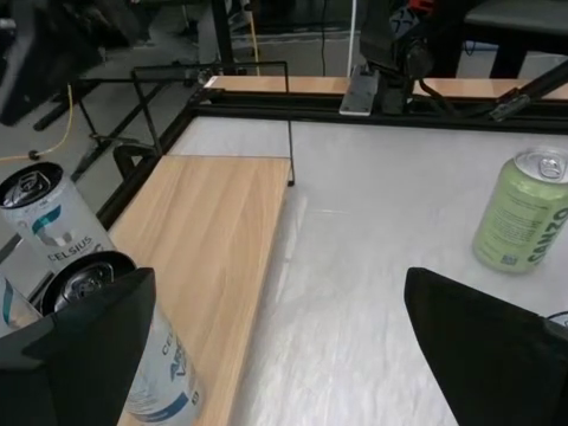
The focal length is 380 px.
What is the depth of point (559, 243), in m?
0.421
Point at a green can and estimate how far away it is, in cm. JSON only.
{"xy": [541, 185], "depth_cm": 32.8}
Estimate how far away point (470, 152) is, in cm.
55.2
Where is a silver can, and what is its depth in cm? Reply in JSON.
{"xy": [165, 397], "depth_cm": 25.3}
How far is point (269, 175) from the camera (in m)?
0.506
